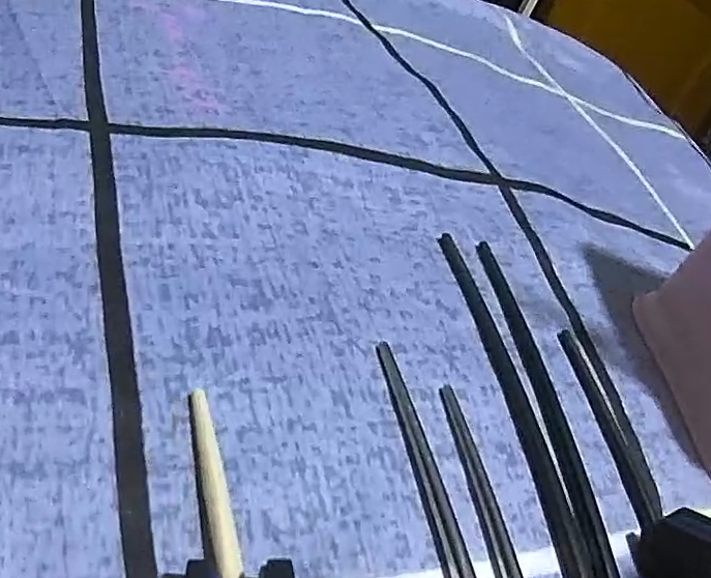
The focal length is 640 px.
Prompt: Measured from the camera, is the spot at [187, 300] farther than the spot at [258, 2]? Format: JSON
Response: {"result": false}

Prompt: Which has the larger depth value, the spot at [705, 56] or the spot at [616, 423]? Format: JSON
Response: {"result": "spot at [705, 56]"}

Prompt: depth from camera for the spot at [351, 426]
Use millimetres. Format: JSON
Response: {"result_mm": 156}

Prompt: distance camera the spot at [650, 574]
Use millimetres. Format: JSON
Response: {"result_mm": 161}

